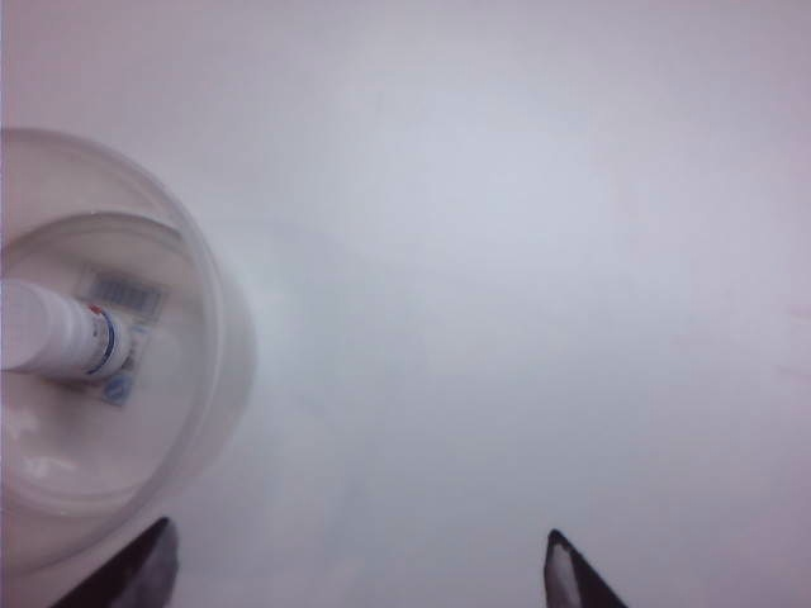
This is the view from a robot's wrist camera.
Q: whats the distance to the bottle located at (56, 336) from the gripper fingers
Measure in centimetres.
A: approx. 16.4 centimeters
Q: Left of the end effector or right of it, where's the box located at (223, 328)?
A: left
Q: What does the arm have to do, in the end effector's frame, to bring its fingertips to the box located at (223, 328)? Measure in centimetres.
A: left: 8.3 centimeters, then down: 7.1 centimeters, then forward: 16.1 centimeters
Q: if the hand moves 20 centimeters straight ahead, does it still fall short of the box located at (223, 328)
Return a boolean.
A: false
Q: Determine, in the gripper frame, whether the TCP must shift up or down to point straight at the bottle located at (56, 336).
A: down
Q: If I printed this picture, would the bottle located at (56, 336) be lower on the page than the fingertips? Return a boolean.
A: false
